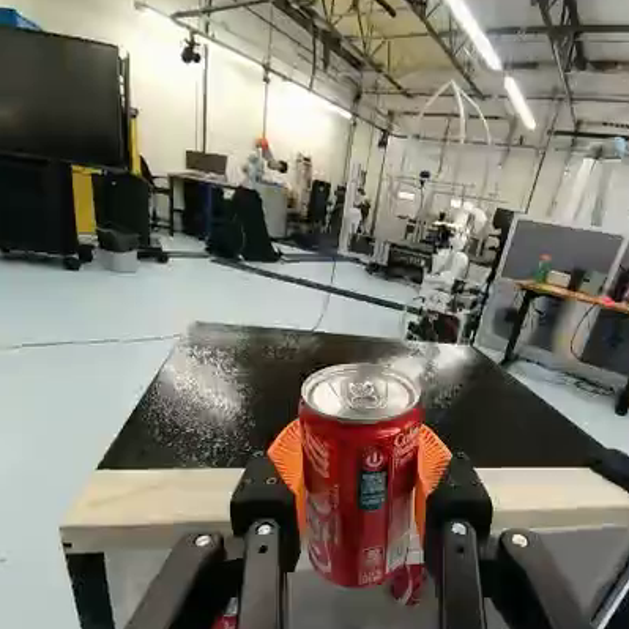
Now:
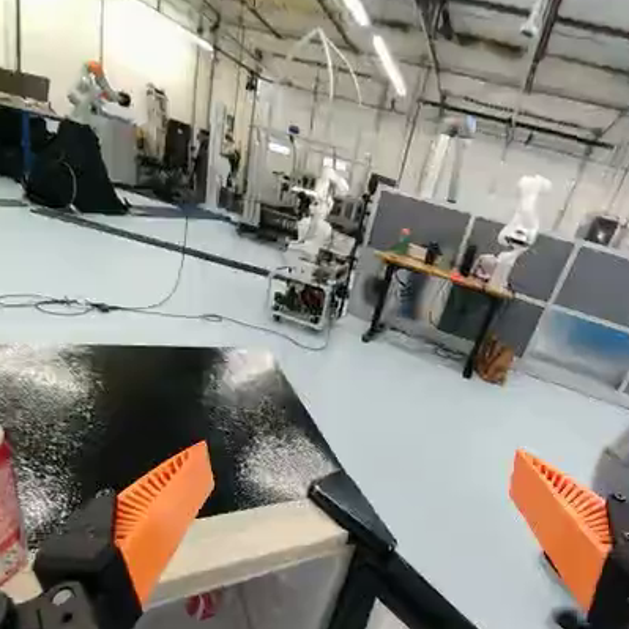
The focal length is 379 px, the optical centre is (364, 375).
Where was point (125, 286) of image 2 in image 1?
[282, 317]
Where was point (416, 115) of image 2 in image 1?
[546, 147]
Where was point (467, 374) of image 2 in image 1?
[621, 411]
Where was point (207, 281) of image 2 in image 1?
[348, 314]
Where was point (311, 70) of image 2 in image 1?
[440, 120]
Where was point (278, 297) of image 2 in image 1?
[412, 326]
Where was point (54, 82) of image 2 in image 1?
[230, 158]
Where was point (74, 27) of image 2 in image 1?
[246, 113]
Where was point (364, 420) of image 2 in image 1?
hidden
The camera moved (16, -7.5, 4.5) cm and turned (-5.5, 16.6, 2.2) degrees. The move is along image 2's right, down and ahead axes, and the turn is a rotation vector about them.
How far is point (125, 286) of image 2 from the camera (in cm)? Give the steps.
Match in image 1: (282, 317)
Lens distortion: small
Corrected for the turn = (282, 317) rotated by (5.5, -16.6, -2.2) degrees = (149, 276)
Disparity in x = 149 - 125 = 24 px
Pixels from centre = 149 - 364 = -215 px
Depth = (focal length · move right - pixels from centre · move ahead) / disparity = (379 · 16 - (-215) · 4.5) / 24 = (6064 - (-967.5)) / 24 = 7031.5 / 24 = 293.0 cm
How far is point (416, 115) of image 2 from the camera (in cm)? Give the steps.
Match in image 1: (546, 147)
Lens distortion: small
Corrected for the turn = (546, 147) rotated by (5.5, -16.6, -2.2) degrees = (422, 113)
Disparity in x = 422 - 416 = 6 px, too small to triangulate
Estimated depth ≈ 682.1 cm
